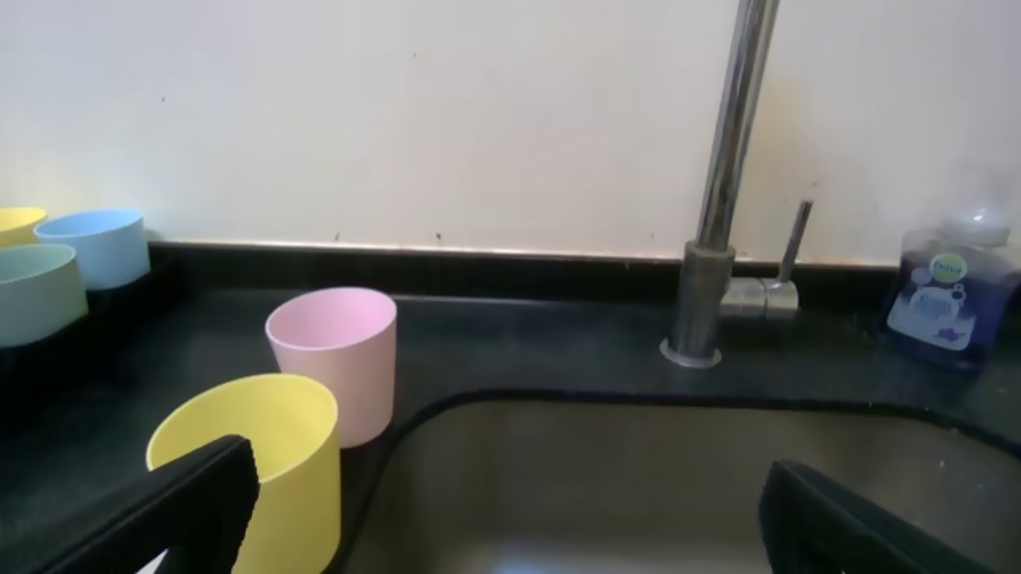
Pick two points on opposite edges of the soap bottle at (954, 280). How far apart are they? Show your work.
True size ≈ 12.3 cm
Edge pixels: (931, 361), (976, 208)
Size in the image = sqrt((976 - 931)^2 + (361 - 208)^2) = 159 px
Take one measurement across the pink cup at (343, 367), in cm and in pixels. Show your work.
True size ≈ 6.6 cm
Edge pixels: (279, 367), (394, 367)
Size in the image = 394 - 279 = 115 px
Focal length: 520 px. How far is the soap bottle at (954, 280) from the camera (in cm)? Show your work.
Distance from the camera = focal length * true size / size in the image = 520 * 12.3 / 159 = 40.2 cm
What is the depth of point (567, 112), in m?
0.447
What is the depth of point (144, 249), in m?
0.479
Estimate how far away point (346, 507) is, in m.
0.292
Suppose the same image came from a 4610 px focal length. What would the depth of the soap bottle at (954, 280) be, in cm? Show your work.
Distance from the camera = focal length * true size / size in the image = 4610 * 12.3 / 159 = 356.6 cm
